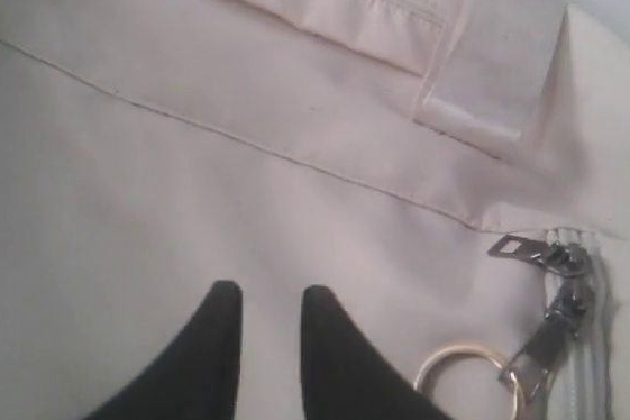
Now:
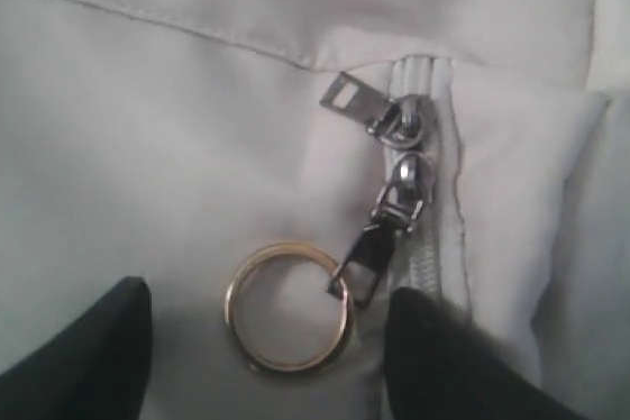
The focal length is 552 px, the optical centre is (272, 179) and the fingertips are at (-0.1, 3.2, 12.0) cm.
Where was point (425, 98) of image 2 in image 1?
[583, 250]
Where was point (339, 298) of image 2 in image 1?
[510, 387]
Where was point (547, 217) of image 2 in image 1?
out of view
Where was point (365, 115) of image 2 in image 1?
[531, 255]
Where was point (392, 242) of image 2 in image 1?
[562, 340]
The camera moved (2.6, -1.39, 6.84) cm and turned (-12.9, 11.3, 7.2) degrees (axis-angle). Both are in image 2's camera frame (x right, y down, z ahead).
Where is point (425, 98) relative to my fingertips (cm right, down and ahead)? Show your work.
Match in image 1: (583, 250)
Lens distortion: small, but the parallax is too slight for a reliable depth
Depth by eye ≈ 12.5 cm
Right of the camera = (x - centre x) × depth / focal length = (425 - 272) × 12.5 / 552 = 3.5 cm
Down from the camera = (y - centre y) × depth / focal length = (98 - 179) × 12.5 / 552 = -1.8 cm
From the fingertips = (right, down, depth) - fingertips = (3.5, -1.8, 12.5) - (-0.1, 3.2, 12.0) = (3.6, -5.0, 0.5) cm
Would closing now pinch that exact spot? no
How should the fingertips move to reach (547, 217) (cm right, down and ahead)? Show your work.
Match in image 1: out of view, so can't triangulate
Depth by eye ≈ 11.1 cm
Right of the camera = (x - centre x) × depth / focal length = (547 - 272) × 11.1 / 552 = 5.5 cm
Down from the camera = (y - centre y) × depth / focal length = (217 - 179) × 11.1 / 552 = 0.8 cm
From the fingertips = (right, down, depth) - fingertips = (5.5, 0.8, 11.1) - (-0.1, 3.2, 12.0) = (5.6, -2.4, -0.9) cm
Would closing now pinch that exact spot? no
